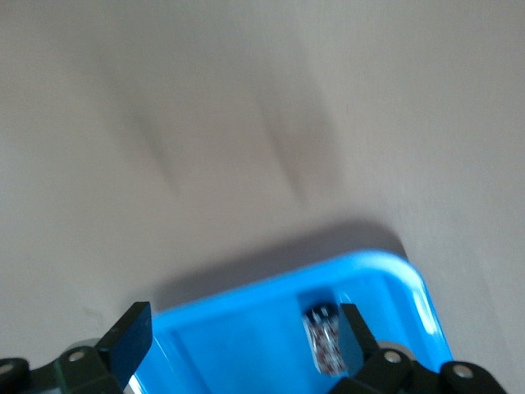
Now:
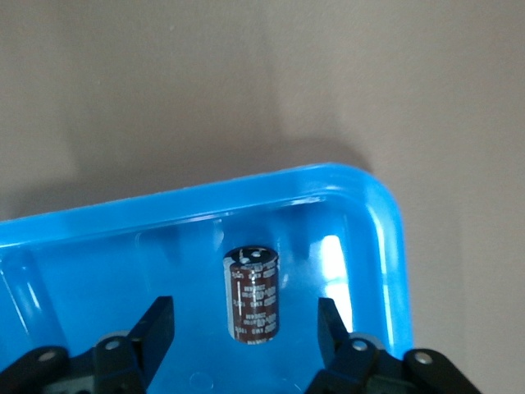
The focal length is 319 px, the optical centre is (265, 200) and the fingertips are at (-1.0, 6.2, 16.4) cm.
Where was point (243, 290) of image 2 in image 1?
[319, 339]
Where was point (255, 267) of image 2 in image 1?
[324, 321]
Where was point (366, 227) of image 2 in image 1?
[400, 288]
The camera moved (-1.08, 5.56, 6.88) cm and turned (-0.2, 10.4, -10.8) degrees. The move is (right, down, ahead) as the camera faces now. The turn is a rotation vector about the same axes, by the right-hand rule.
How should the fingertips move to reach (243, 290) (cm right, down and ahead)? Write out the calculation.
In image 1: (319, 339)
Lens distortion: small
Without the rotation = (319, 339) rotated by (0.2, -10.4, 10.8) degrees = (234, 339)
Disparity in y = 339 − 290 = 49 px
Pixels from centre = 339 − 200 = 139 px
Depth = (focal length × move down − pixels from centre × move ahead) ÷ disparity = (319 × 5.56 − 139 × 6.88) ÷ 49 = (1773.64 − 956.32) ÷ 49 = 817.32 ÷ 49 = 16.7 cm
Right of the camera = (x − centre x) × depth ÷ focal length = (243 − 265) × 16.7 ÷ 319 = -1.2 cm
Down from the camera = (y − centre y) × depth ÷ focal length = (290 − 200) × 16.7 ÷ 319 = 4.7 cm
Offset = (right, down, depth) − fingertips = (-1.2, 4.7, 16.7) − (-1.0, 6.2, 16.4) = (-0.2, -1.5, 0.3) cm
Between the fingers? maybe
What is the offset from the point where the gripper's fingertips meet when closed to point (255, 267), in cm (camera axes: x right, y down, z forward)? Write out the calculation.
In image 1: (324, 321)
Lens distortion: small
Without the rotation = (324, 321) rotated by (0.2, -10.4, 10.8) degrees = (243, 322)
Disparity in y = 322 − 267 = 55 px
Pixels from centre = 322 − 200 = 122 px
Depth = (focal length × move down − pixels from centre × move ahead) ÷ disparity = (319 × 5.56 − 122 × 6.88) ÷ 55 = (1773.64 − 839.36) ÷ 55 = 934.28 ÷ 55 = 17.0 cm
Right of the camera = (x − centre x) × depth ÷ focal length = (255 − 265) × 17.0 ÷ 319 = -0.5 cm
Down from the camera = (y − centre y) × depth ÷ focal length = (267 − 200) × 17.0 ÷ 319 = 3.6 cm
Offset = (right, down, depth) − fingertips = (-0.5, 3.6, 17.0) − (-1.0, 6.2, 16.4) = (0.5, -2.6, 0.6) cm
Between the fingers? no
